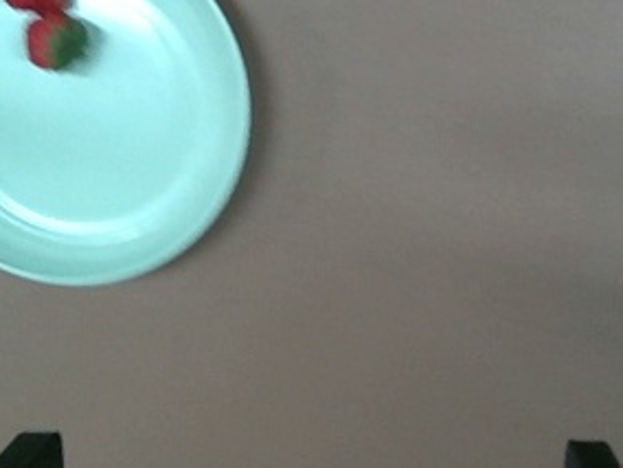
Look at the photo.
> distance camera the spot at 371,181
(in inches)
18.8
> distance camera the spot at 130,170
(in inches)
18.8
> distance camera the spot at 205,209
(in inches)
18.3
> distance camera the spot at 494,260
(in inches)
19.0
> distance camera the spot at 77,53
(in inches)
18.0
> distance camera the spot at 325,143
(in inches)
18.6
